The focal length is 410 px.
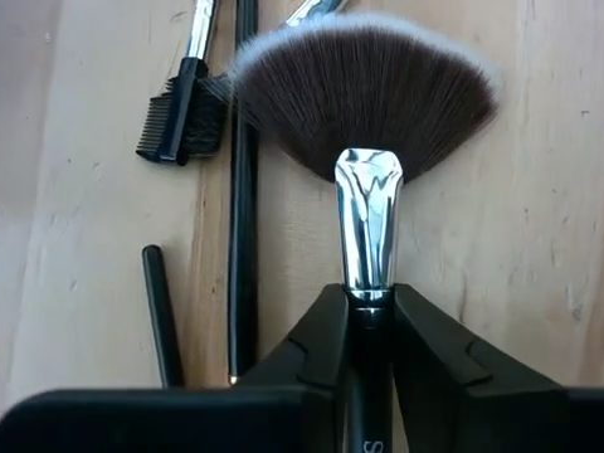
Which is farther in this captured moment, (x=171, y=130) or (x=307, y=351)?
(x=171, y=130)

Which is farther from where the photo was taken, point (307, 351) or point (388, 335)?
point (388, 335)

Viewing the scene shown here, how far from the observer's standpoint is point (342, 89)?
0.342ft

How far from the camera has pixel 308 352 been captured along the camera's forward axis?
6.8 centimetres

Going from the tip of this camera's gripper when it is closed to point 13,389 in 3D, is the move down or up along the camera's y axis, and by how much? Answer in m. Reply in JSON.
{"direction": "down", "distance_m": 0.020}

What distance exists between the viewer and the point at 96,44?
11.1 centimetres

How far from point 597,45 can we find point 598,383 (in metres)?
0.092

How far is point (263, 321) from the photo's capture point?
0.342ft

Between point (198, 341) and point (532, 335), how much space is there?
8.7 centimetres

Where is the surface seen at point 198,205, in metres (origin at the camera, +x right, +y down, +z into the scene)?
(-0.026, -0.005, 0.107)

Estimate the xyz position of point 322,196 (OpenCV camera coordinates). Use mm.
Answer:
(6, -8, 106)

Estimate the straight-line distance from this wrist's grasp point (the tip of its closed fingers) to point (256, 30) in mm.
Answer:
78

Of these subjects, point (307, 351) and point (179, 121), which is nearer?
point (307, 351)

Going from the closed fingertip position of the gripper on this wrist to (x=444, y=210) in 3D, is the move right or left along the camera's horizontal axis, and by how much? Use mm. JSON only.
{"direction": "right", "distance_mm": 19}

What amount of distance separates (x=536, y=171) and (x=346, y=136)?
0.171 feet

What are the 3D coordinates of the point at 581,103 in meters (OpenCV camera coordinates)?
(0.077, -0.034, 0.106)

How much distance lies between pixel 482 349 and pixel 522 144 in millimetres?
64

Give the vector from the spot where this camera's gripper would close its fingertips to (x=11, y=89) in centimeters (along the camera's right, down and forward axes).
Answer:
(-9.3, -5.5, 0.2)

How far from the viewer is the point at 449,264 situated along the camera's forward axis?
0.104 meters

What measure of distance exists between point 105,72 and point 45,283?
5.6 centimetres

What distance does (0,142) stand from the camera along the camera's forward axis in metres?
0.110

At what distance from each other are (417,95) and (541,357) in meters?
0.076

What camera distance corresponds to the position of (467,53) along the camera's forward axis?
0.348ft

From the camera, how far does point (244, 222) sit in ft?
0.336

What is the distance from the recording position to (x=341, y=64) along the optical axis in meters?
0.104
